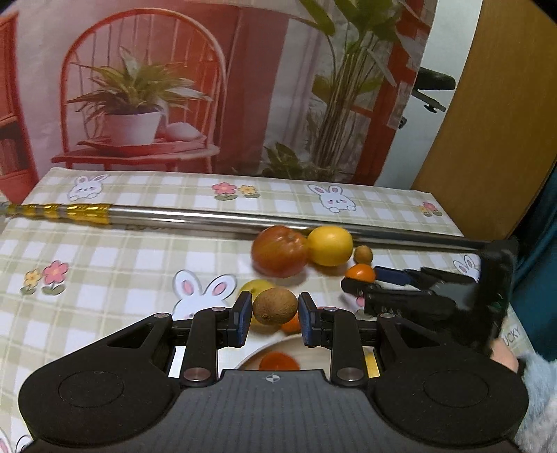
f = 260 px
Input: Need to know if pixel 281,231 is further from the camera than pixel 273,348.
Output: yes
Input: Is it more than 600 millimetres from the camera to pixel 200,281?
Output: no
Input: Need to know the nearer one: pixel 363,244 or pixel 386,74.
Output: pixel 363,244
